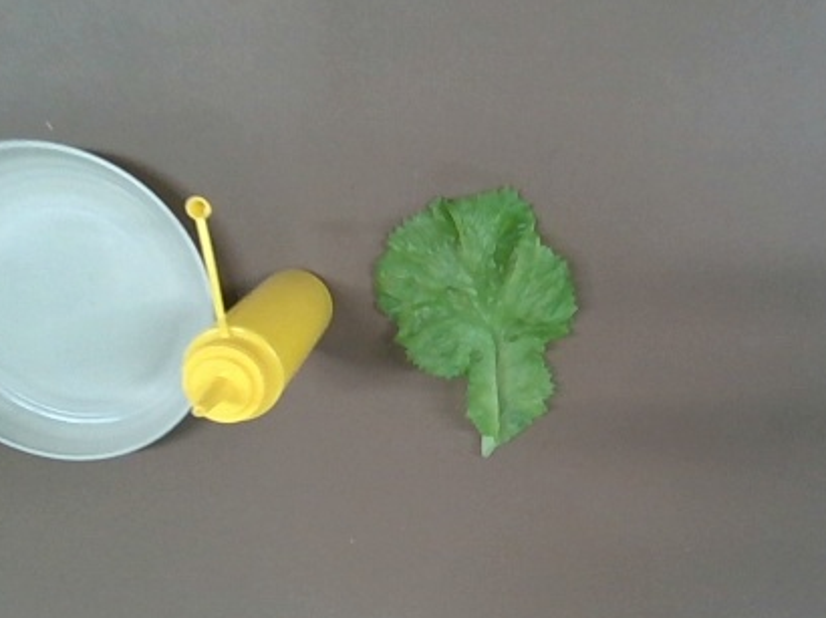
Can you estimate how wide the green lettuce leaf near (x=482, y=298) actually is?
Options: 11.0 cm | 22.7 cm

11.0 cm

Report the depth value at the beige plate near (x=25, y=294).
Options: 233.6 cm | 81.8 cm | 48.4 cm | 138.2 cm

48.4 cm

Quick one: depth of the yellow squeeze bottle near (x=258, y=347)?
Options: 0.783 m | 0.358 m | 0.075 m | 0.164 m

0.358 m

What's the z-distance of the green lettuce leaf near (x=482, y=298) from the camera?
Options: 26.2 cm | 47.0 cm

47.0 cm

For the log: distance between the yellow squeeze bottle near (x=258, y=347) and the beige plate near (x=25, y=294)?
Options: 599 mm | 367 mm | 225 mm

225 mm

